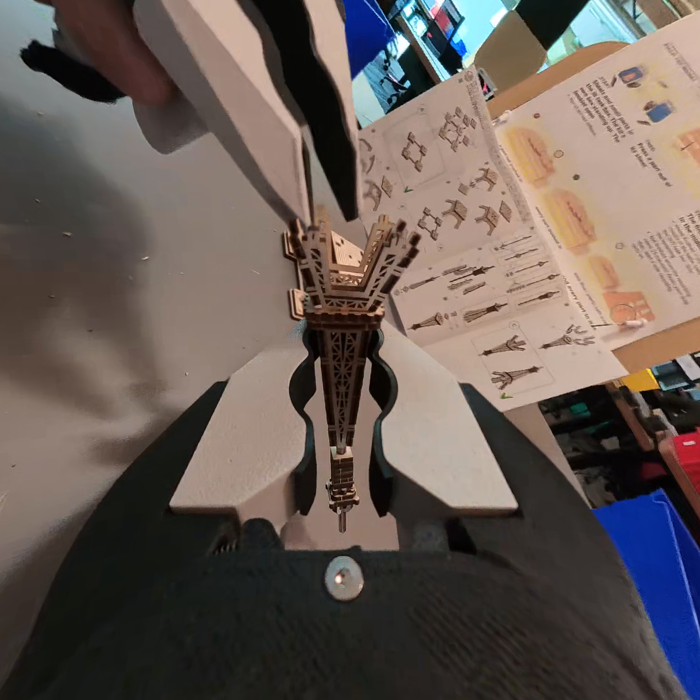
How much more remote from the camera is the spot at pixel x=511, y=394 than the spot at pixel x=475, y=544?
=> 244mm.
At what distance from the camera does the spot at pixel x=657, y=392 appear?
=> 2795mm.
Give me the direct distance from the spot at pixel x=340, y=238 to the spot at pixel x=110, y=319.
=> 222mm.
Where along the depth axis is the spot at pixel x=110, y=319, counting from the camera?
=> 157mm.
